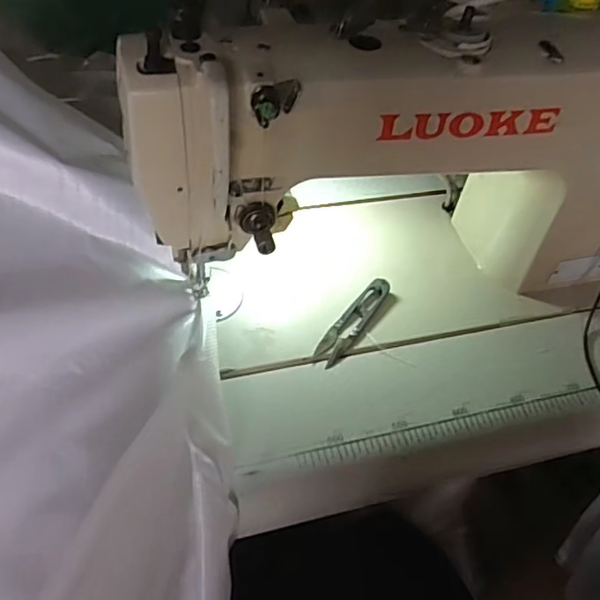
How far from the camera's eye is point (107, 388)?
421mm

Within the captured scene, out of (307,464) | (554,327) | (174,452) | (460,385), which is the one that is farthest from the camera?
(554,327)

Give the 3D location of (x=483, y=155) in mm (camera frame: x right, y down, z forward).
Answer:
(128, -101, 401)

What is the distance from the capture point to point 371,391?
453 millimetres

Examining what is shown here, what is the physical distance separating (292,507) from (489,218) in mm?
314

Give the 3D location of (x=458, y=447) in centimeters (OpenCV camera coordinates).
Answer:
(11.8, 10.9, 43.2)

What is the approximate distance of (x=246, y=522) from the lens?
1.306 ft

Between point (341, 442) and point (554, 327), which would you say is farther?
point (554, 327)

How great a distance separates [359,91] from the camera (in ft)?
1.117

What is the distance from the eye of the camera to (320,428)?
428mm

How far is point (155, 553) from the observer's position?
1.116ft

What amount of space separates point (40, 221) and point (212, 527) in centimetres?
27.1

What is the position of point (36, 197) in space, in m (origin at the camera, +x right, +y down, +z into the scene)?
(-0.208, -0.081, 0.452)

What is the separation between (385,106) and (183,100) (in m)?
0.122

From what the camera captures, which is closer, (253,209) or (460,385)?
(253,209)

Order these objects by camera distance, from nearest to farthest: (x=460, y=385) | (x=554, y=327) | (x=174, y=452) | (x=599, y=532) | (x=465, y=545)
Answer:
1. (x=174, y=452)
2. (x=460, y=385)
3. (x=554, y=327)
4. (x=599, y=532)
5. (x=465, y=545)

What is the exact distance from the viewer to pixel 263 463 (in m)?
0.405

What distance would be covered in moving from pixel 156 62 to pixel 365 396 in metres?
0.278

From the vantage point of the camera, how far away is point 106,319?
0.446m

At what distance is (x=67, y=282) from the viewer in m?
0.445

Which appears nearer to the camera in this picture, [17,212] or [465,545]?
[17,212]

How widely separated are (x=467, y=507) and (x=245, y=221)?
100.1 centimetres

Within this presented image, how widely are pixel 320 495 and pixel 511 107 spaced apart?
0.960 ft
